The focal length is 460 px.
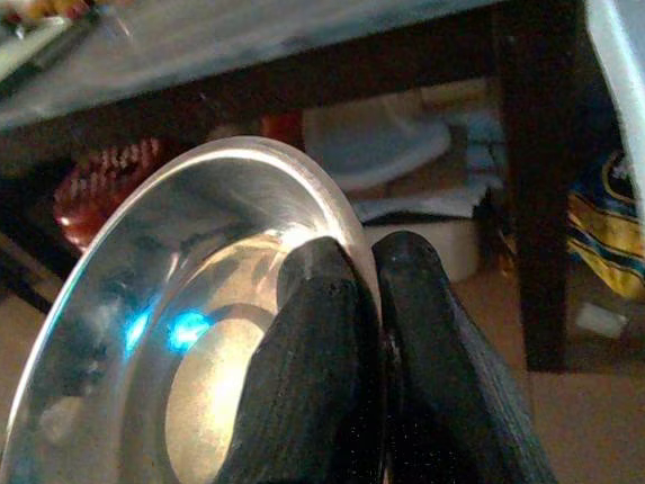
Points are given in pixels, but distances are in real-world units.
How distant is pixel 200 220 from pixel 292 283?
0.274 feet

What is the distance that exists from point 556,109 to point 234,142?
1.174 ft

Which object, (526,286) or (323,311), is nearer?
(323,311)

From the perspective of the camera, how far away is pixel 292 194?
0.12 metres

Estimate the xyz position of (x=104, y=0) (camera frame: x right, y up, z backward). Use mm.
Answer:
(-387, 428, -797)

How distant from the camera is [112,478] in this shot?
156 mm

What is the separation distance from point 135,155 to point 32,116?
1.140 feet

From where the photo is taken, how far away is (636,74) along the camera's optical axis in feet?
0.65

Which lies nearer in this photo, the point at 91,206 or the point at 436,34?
the point at 436,34

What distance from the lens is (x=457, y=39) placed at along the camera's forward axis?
363 mm

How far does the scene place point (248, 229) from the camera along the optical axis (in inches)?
6.17

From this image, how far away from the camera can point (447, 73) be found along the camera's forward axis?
15.64 inches

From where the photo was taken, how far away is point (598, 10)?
0.27 meters

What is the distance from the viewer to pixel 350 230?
0.313 ft

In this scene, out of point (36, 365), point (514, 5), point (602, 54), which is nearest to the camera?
point (36, 365)

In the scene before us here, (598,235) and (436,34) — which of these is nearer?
(436,34)

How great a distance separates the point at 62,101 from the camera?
51.0cm

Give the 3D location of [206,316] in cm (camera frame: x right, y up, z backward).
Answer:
(-4.2, -2.7, -16.6)

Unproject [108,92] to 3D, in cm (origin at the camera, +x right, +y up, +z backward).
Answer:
(-22.6, 15.8, -47.8)

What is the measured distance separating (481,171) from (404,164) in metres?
0.14

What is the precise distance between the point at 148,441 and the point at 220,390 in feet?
0.12

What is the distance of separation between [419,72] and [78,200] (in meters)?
0.73

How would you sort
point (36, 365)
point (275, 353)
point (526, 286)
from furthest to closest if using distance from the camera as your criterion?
point (526, 286)
point (36, 365)
point (275, 353)
